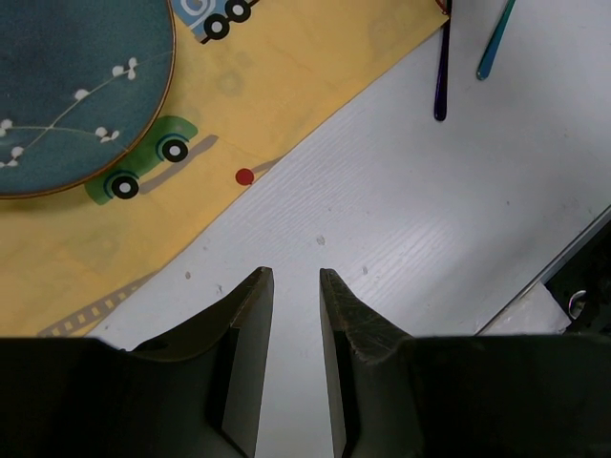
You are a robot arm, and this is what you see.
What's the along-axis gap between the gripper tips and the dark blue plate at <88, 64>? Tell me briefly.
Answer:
To be level with the dark blue plate at <88, 64>, the gripper must still advance 174mm.
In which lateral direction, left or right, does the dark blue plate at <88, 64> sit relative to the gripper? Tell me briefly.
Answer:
In this image, the dark blue plate at <88, 64> sits on the gripper's left.
